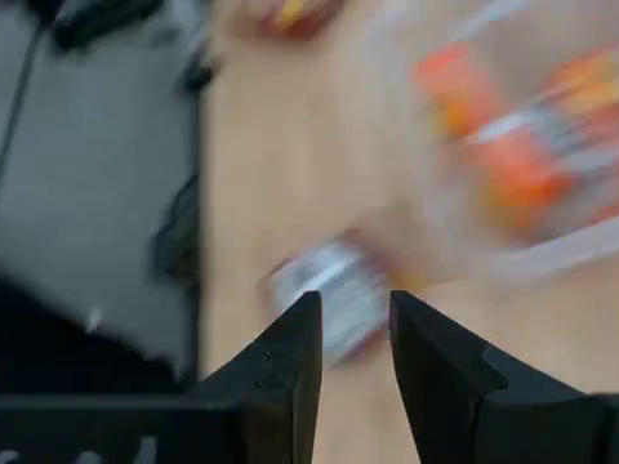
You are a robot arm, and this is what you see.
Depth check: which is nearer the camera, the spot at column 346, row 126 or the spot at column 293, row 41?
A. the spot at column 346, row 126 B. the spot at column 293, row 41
A.
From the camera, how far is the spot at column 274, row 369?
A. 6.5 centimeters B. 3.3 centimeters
A.
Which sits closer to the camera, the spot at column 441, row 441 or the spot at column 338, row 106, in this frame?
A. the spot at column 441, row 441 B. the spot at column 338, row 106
A.
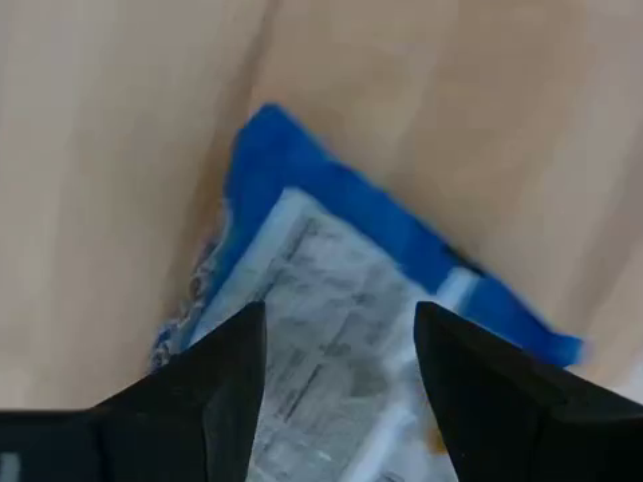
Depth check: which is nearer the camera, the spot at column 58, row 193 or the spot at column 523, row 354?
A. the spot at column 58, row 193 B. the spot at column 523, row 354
B.
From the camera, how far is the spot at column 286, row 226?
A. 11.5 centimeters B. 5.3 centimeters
A.
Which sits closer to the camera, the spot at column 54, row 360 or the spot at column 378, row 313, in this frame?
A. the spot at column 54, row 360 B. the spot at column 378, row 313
B.
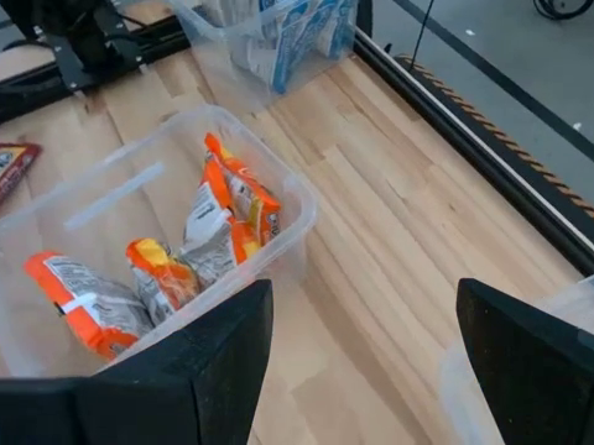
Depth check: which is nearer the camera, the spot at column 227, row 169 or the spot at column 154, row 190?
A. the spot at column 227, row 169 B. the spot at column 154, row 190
A.
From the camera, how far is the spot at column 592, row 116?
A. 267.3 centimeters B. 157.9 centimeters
B.
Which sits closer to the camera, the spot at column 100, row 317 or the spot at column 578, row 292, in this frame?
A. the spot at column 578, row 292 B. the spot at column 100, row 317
A.
